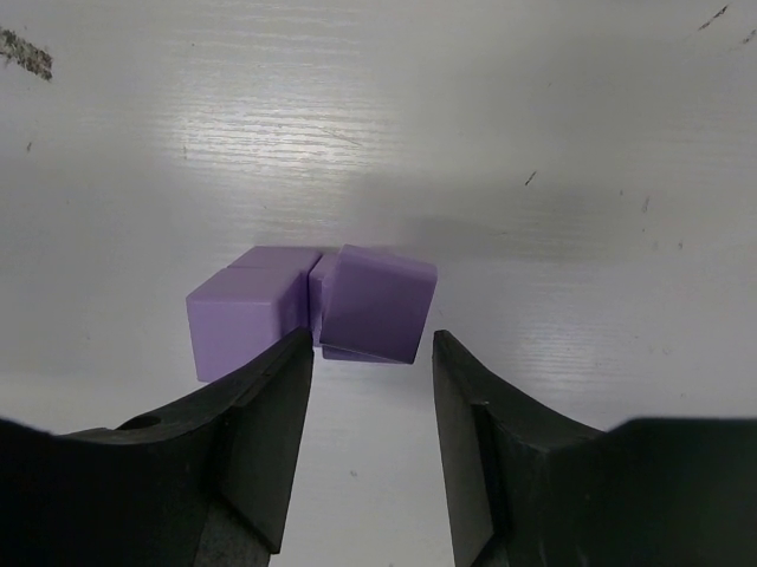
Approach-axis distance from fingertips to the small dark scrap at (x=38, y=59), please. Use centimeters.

9.7 cm.

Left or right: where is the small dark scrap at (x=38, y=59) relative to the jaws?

Left.

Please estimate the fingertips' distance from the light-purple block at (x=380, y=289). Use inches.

0.8 in.

